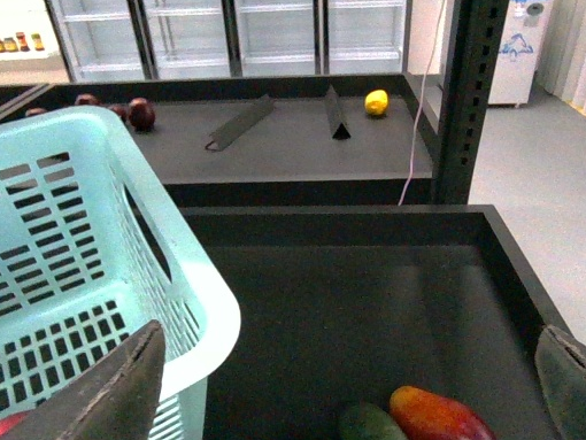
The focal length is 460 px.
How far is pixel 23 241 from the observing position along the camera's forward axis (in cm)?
41.9

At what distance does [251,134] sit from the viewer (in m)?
1.291

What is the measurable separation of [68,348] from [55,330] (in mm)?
32

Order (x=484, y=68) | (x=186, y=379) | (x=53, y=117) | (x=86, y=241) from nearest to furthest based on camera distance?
(x=186, y=379)
(x=53, y=117)
(x=86, y=241)
(x=484, y=68)

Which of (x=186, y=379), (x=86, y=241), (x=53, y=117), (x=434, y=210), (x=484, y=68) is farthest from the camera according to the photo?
(x=434, y=210)

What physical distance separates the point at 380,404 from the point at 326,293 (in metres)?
0.221

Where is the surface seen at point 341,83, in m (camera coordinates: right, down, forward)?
(0.161, -0.447, 1.510)

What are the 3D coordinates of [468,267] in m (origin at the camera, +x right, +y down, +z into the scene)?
(0.297, 0.080, 0.761)

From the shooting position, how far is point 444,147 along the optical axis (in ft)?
2.572

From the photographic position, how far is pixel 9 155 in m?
0.377

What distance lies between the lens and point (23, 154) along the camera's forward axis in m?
0.382

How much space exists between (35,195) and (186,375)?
0.284 m

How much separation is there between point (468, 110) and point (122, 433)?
2.406 feet

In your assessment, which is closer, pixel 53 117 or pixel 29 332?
pixel 53 117

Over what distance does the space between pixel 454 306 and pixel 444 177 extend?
0.781 ft

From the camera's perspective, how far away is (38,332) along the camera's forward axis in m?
0.466

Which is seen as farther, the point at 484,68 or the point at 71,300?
the point at 484,68

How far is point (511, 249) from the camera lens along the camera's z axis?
0.686 m

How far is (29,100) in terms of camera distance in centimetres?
143.7

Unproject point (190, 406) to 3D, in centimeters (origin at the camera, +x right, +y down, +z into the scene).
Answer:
(-6.5, 11.7, 28.6)

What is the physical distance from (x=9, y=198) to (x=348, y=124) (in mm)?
1047

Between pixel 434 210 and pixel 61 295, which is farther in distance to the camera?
pixel 434 210

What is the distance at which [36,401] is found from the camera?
0.416m
